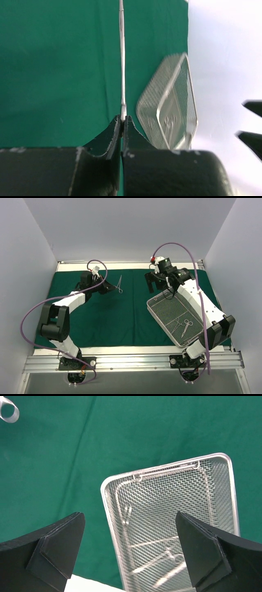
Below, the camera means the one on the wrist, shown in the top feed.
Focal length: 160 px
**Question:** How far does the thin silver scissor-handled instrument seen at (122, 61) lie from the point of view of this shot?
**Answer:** 327 millimeters.

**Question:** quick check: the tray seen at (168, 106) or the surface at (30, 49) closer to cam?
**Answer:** The surface at (30, 49).

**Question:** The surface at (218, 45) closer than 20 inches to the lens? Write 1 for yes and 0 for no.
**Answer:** 0

